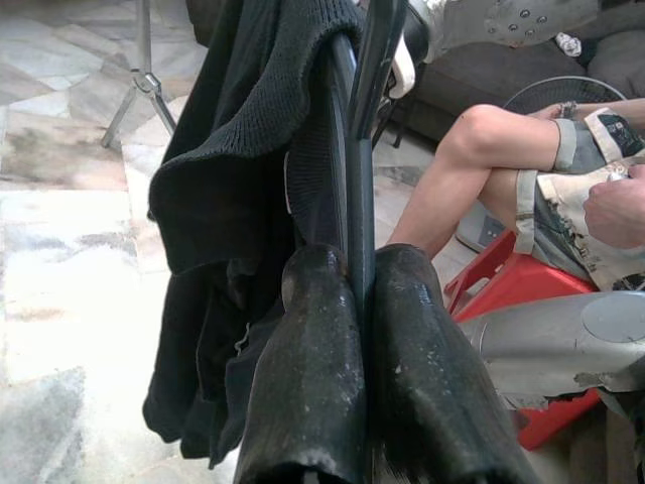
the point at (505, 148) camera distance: 68.8 centimetres
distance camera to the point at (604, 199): 63.8 centimetres
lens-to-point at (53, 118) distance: 131.3 centimetres
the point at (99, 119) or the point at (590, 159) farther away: the point at (99, 119)
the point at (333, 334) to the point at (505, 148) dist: 72.1 centimetres
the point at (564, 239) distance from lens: 66.7 centimetres
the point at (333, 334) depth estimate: 6.2 centimetres
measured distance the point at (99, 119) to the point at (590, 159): 142.9 centimetres
